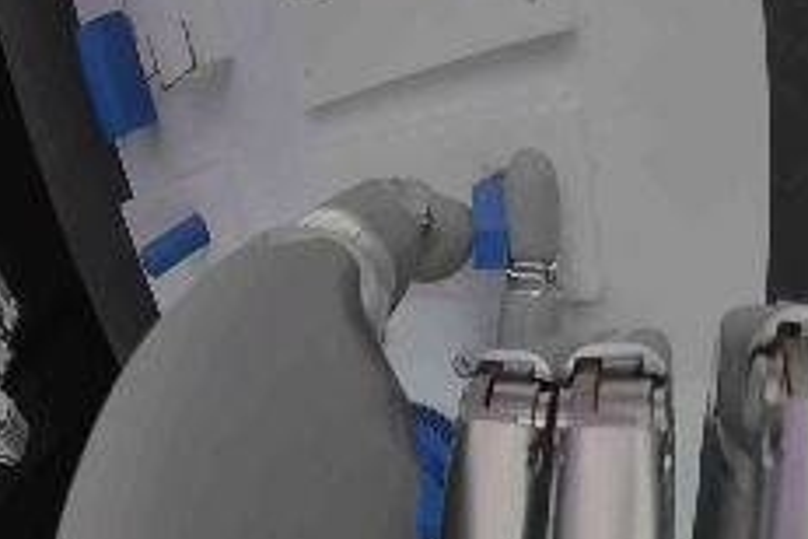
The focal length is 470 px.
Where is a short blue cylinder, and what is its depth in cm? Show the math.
Pixel: (110, 61)
Edges: (97, 19), (130, 130)
Size in pixels = √((130 − 97)² + (130 − 19)²) = 116 px
Real size ≈ 5.5 cm
Distance = focal length × real size / size in pixels = 470 × 5.5 / 116 = 22.3 cm
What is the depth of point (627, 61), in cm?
11.3
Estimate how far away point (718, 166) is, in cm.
11.0
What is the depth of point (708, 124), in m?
0.108
